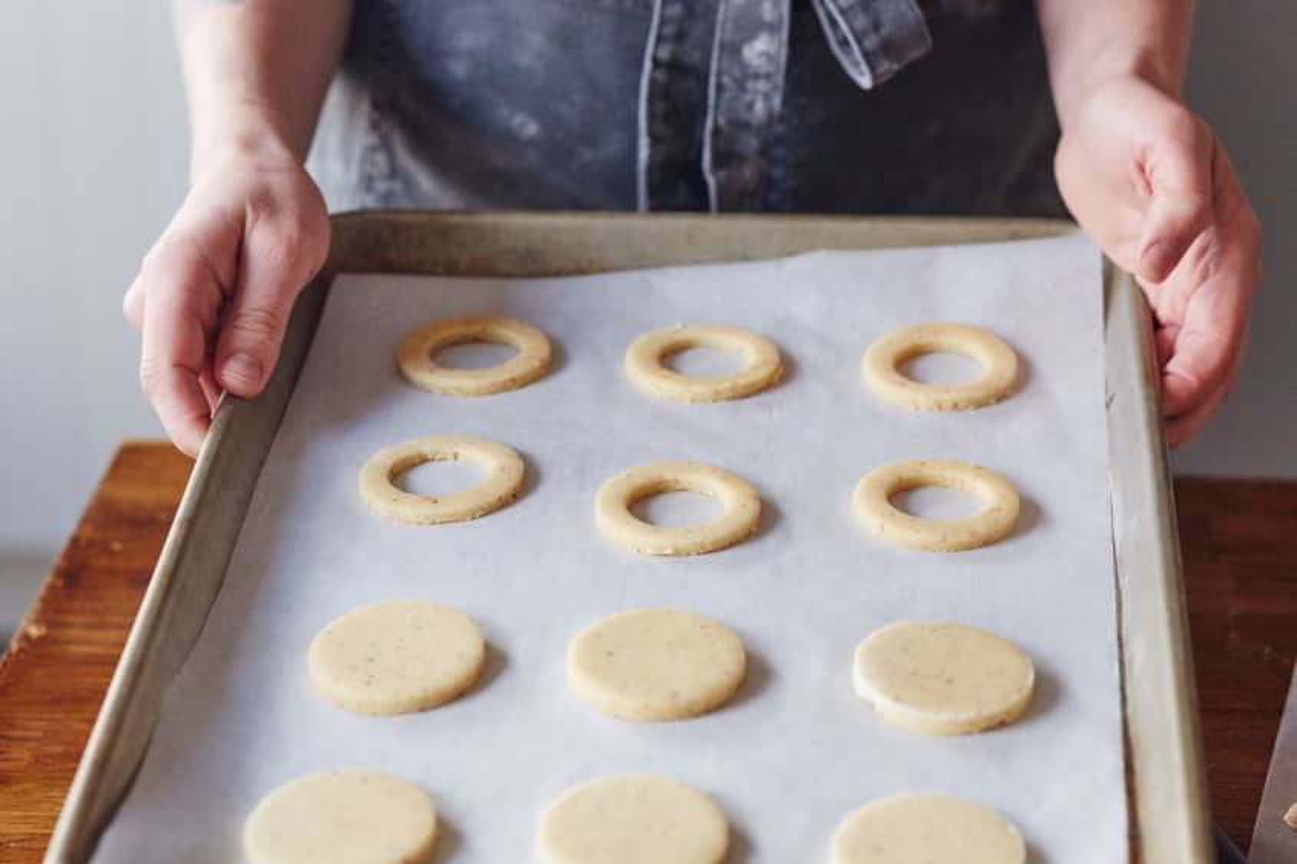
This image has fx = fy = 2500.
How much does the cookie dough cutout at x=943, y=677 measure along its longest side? 5.8 centimeters
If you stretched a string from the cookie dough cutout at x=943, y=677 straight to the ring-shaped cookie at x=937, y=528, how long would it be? 8.0 centimeters
